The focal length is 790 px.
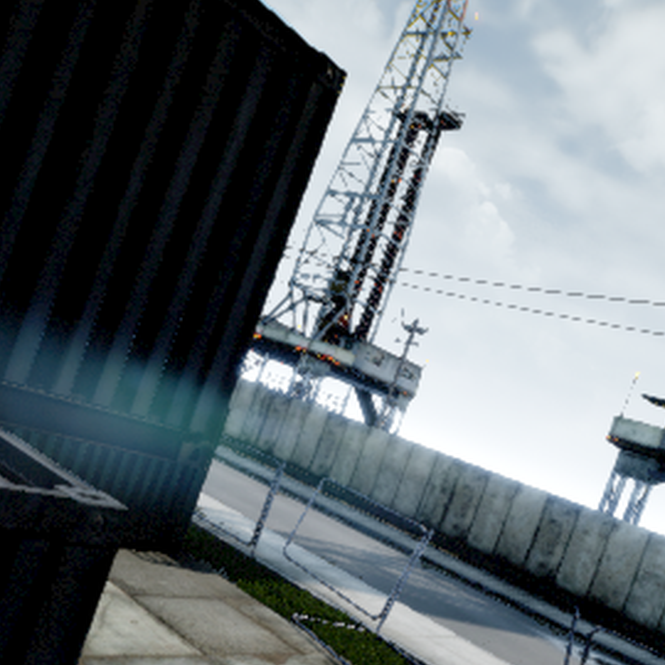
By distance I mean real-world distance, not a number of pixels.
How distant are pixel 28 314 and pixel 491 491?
25.9m

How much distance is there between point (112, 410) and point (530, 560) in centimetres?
2446

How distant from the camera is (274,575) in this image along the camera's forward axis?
1624 centimetres

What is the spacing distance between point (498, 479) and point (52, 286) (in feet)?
84.5

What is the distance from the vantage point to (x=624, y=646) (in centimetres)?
2234

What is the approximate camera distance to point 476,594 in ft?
76.4

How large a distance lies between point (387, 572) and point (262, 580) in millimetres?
7641

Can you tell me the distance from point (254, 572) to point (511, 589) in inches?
502

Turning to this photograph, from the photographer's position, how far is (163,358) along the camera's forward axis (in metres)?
5.28

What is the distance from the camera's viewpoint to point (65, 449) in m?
12.8

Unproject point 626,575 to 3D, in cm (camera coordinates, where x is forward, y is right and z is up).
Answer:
(2468, 944, -789)

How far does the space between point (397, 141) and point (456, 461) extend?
30184mm

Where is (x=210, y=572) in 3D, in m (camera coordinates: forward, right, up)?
(14.36, -2.31, -4.58)

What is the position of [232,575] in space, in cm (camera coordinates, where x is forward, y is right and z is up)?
(1489, -197, -480)

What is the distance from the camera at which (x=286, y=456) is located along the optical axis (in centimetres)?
3548

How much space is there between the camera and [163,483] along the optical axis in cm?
1434

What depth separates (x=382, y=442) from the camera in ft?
106

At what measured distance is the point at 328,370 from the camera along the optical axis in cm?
4921
